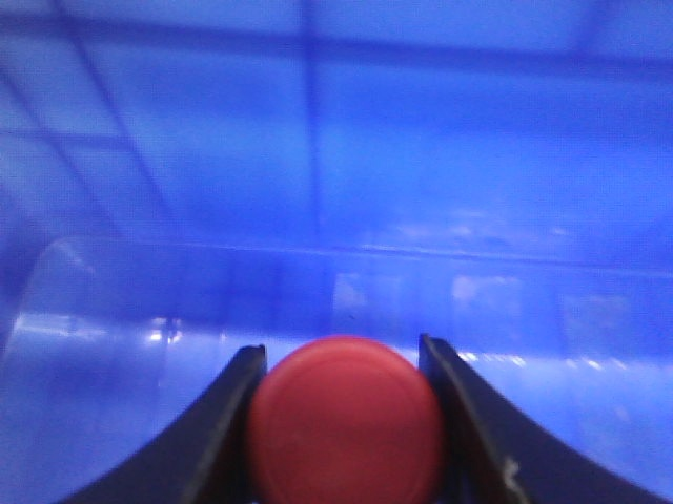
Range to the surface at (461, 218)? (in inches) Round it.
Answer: 8 inches
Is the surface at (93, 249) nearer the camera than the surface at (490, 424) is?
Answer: nope
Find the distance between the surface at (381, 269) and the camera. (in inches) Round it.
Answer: 9 inches
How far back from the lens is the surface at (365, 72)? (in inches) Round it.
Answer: 5 inches
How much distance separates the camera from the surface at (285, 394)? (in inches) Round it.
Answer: 3 inches
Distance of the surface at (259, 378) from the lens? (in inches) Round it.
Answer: 4 inches
